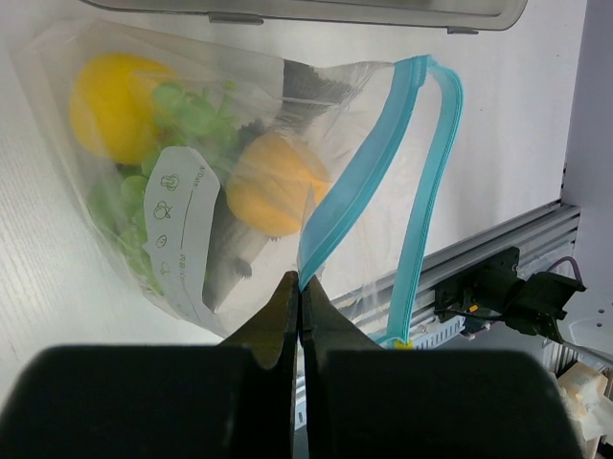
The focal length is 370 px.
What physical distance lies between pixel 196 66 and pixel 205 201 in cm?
16.2

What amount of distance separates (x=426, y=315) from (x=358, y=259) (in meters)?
0.182

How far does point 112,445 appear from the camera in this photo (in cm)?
2.8

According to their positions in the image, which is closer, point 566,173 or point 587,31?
point 587,31

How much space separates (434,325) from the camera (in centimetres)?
58.7

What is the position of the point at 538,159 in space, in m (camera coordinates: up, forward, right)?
(0.123, 0.616, 0.384)

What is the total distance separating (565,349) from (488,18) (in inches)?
32.93

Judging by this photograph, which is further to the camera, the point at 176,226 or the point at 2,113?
the point at 2,113

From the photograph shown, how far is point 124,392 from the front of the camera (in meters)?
0.030

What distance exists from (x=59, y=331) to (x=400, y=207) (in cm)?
38.7

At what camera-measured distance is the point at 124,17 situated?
27.6 centimetres

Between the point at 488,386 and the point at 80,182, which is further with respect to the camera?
the point at 80,182

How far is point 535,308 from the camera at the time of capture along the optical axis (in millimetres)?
497

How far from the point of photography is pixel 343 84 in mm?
387

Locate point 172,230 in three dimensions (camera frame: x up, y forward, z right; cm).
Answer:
(0.1, 21.6, -7.8)

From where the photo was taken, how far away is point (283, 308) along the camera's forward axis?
0.103 meters

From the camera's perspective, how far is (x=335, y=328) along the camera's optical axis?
0.088m

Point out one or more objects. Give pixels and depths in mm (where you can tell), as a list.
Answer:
- teal zipper (359, 186)
- yellow fruit (115, 100): 261 mm
- orange fruit (273, 182)
